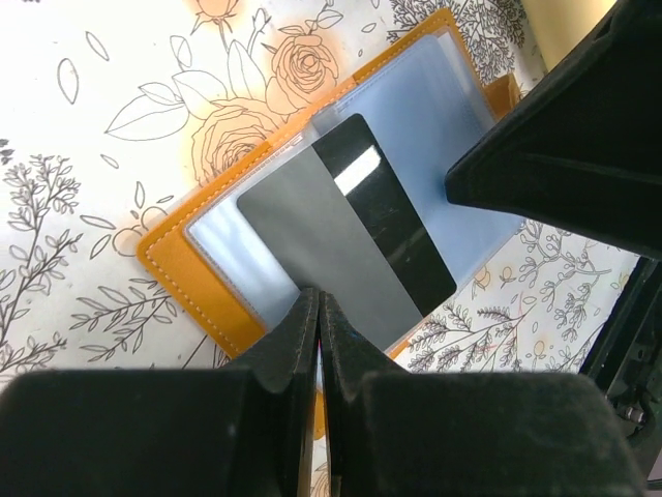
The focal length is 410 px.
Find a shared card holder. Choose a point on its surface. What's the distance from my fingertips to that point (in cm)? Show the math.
Where the fingertips would meet: at (318, 301), depth ≈ 14.9 cm
Shared card holder: at (226, 253), depth ≈ 13.6 cm
Forward = object depth − fingertip depth = 13.6 − 14.9 = -1.3 cm
Right of the fingertips ≈ -3.1 cm
Down from the fingertips ≈ -1.8 cm
Total distance = √(forward² + right² + down²) = √((-1.3)² + (-3.1)² + (-1.8)²) = 3.8 cm
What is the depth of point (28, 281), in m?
0.116
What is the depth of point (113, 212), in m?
0.125
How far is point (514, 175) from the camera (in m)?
0.138
